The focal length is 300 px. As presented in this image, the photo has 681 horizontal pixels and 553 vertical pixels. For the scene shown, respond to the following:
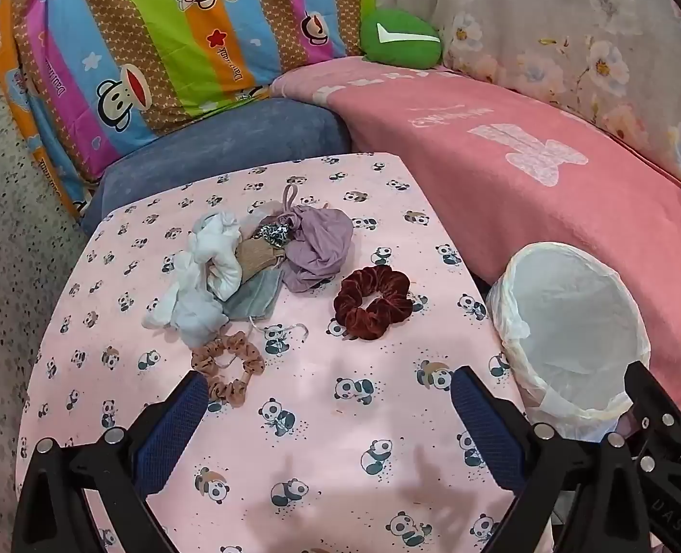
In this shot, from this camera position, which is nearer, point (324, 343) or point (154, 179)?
point (324, 343)

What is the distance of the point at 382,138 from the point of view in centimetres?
63.3

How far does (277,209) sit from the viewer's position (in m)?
0.389

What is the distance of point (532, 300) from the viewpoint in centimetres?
40.4

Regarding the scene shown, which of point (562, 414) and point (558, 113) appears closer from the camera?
point (562, 414)

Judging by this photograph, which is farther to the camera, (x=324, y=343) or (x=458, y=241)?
(x=458, y=241)

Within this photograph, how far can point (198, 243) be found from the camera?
278mm

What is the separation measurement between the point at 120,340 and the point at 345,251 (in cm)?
30.9

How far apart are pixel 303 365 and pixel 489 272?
417mm

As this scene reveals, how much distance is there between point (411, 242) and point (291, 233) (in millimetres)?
152

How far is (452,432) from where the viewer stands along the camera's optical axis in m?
0.218

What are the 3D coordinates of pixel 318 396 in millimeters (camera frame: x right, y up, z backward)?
(-19, -108, -251)

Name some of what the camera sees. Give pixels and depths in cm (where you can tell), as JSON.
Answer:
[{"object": "lilac cloth", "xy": [319, 249], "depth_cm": 30.8}, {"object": "grey face mask", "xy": [254, 298], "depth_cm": 31.7}, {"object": "white rag", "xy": [208, 269]}, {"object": "tan dotted scrunchie", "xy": [230, 365], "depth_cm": 27.5}, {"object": "striped cartoon cover", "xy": [155, 57]}, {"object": "dark red velvet scrunchie", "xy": [372, 303], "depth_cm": 29.8}]

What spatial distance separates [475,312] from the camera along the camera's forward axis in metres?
0.294

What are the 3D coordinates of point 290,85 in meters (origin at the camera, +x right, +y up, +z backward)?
(-0.172, 0.681, -0.888)

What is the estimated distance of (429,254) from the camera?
35.5 centimetres

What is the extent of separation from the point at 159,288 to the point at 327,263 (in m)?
0.240

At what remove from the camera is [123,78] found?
0.570 metres
